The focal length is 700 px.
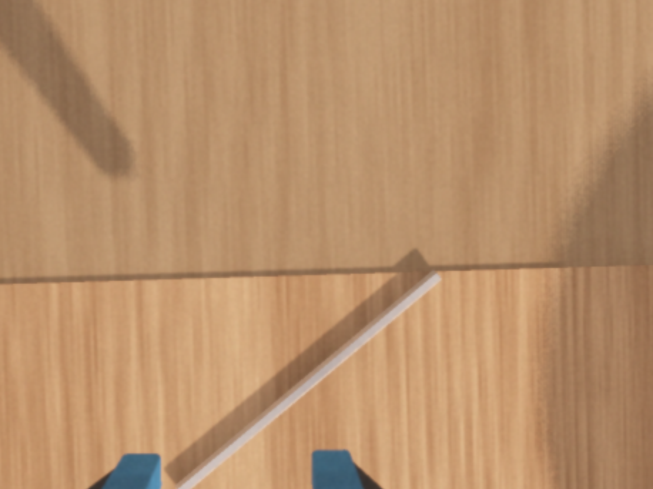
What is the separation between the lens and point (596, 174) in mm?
179

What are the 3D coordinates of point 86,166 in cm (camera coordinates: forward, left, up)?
(16.4, 5.8, 1.9)

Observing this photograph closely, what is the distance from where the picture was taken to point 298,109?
17.0 cm

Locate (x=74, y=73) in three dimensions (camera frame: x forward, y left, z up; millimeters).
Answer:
(163, 60, 41)

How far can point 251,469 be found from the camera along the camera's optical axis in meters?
0.170

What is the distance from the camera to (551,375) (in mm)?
178

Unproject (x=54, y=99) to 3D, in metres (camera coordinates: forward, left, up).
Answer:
(0.163, 0.065, 0.035)

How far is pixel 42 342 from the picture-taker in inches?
6.44

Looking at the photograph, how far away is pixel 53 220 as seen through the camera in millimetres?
164

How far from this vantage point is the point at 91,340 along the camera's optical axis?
165 mm

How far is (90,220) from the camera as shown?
165mm

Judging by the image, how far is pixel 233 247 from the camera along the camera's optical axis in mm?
169

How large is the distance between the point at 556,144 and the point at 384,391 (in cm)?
7.5
